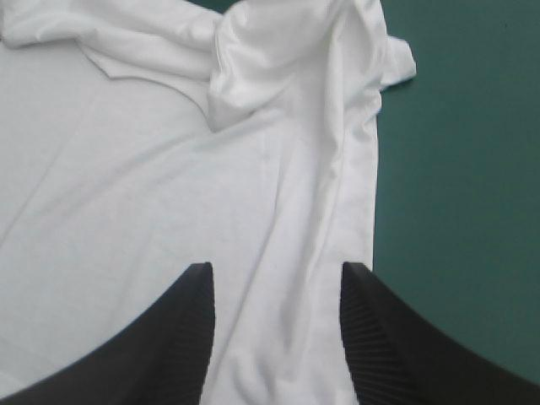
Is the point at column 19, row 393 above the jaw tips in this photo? No.
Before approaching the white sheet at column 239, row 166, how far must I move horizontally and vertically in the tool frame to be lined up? Move the gripper 0.031 m left and 0.055 m down.
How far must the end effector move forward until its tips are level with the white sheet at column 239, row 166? Around 0.281 m to go.
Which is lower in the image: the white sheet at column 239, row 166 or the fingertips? The fingertips are lower in the image.
